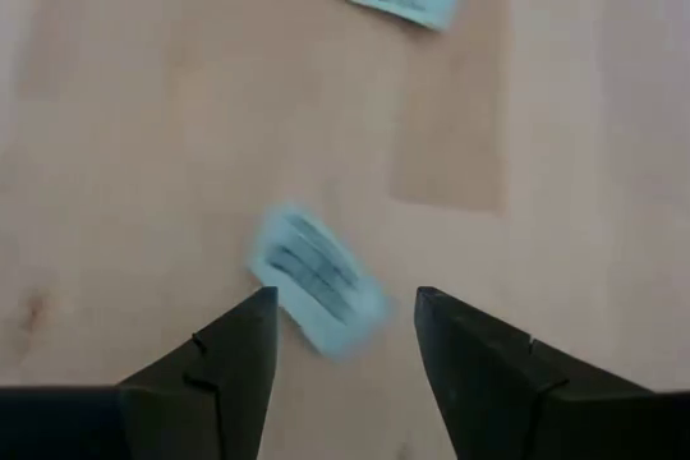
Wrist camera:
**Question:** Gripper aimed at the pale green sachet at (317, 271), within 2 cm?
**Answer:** yes

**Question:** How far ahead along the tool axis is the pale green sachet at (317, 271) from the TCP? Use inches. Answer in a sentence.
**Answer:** Projected onto the approach axis, the distance from the fingertips to the pale green sachet at (317, 271) comes to 1.3 in.

